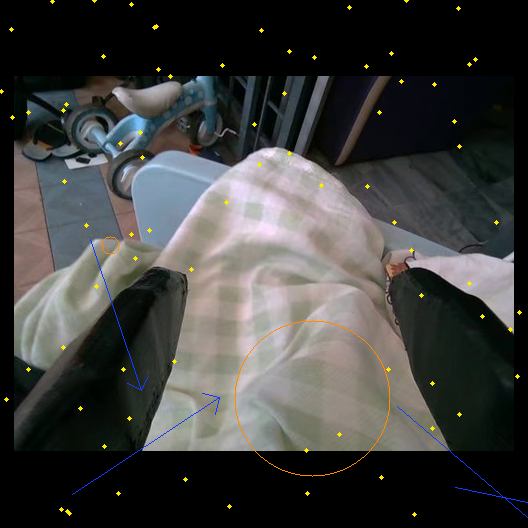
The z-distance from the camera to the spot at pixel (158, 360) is 7.9 cm.
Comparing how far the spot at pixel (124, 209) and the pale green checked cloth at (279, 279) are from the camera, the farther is the spot at pixel (124, 209).
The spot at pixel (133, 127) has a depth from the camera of 106.4 cm.
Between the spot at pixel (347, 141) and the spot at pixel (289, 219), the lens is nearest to the spot at pixel (289, 219).
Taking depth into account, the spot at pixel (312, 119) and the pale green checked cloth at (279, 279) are 102.5 cm apart.
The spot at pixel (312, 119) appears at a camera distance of 109.9 cm.
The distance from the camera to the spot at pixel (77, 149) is 110.8 cm.
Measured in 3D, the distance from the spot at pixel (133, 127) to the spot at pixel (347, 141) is 80.2 cm.
